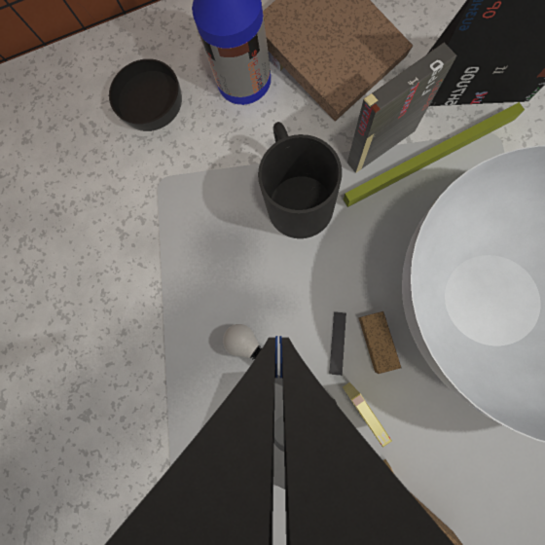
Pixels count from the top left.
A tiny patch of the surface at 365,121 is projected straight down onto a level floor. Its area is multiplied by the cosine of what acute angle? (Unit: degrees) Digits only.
90
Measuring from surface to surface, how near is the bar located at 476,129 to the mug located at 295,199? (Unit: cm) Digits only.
1.1
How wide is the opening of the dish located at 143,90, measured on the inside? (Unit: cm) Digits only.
8.4
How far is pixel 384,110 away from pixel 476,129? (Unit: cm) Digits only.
15.2
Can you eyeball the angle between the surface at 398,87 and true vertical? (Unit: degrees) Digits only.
89
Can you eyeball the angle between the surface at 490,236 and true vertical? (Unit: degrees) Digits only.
57
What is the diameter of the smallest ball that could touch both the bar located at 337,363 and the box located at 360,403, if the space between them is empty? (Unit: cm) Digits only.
1.0
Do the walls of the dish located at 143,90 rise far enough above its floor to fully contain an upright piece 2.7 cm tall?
No
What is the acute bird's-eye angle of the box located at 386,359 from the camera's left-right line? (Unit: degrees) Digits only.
75
